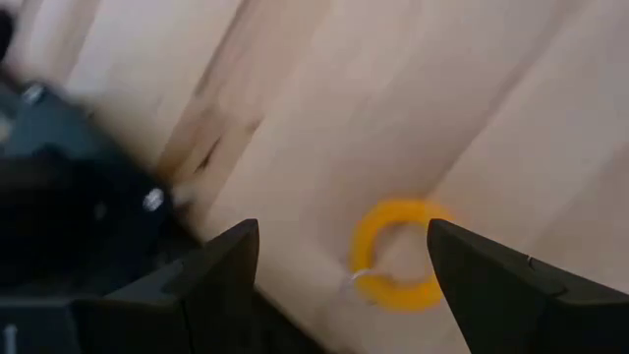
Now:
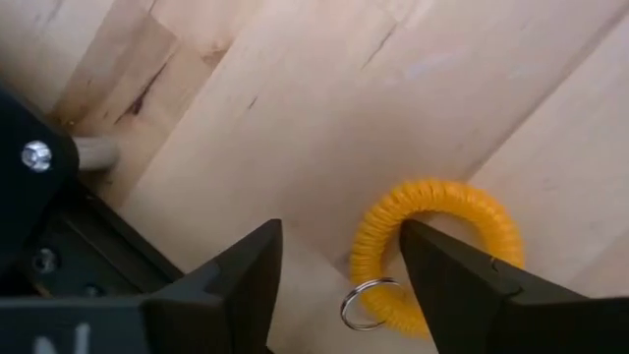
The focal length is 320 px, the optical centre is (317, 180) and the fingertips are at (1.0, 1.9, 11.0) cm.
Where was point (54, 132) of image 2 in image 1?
[157, 185]
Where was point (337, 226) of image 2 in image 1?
[341, 233]
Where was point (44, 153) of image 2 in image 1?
[153, 200]
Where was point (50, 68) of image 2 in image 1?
[153, 142]
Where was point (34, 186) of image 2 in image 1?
[145, 222]
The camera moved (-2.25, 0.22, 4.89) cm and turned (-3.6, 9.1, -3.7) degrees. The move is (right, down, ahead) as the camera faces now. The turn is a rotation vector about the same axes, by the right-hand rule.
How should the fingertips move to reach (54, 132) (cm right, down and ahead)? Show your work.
Match in image 1: (157, 185)
Lens distortion: small, but the point shifts too little to triangulate reliably
Depth by eye ≈ 9.7 cm
Right of the camera = (x - centre x) * depth / focal length = (54 - 317) * 9.7 / 320 = -8.0 cm
Down from the camera = (y - centre y) * depth / focal length = (132 - 180) * 9.7 / 320 = -1.5 cm
Offset = (right, down, depth) - fingertips = (-8.0, -1.5, 9.7) - (1.0, 1.9, 11.0) = (-9.0, -3.4, -1.3) cm
Between the fingers? no
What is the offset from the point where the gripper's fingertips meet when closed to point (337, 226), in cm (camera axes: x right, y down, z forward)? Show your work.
Match in image 1: (341, 233)
Lens distortion: small
Corrected for the turn = (341, 233) rotated by (3.6, -9.1, 3.7) degrees = (287, 212)
Shift in x = 287 - 337 = -50 px
Pixels from centre = 287 - 317 = -30 px
Depth = (focal length * move right - pixels from centre * move ahead) / shift = (320 * (-2.25) - (-30) * 4.89) / (-50) = (-720 - (-146.7)) / (-50) = -573.3 / (-50) = 11.5 cm
Right of the camera = (x - centre x) * depth / focal length = (337 - 317) * 11.5 / 320 = 0.7 cm
Down from the camera = (y - centre y) * depth / focal length = (226 - 180) * 11.5 / 320 = 1.7 cm
Offset = (right, down, depth) - fingertips = (0.7, 1.7, 11.5) - (1.0, 1.9, 11.0) = (-0.3, -0.2, 0.5) cm
Between the fingers? maybe
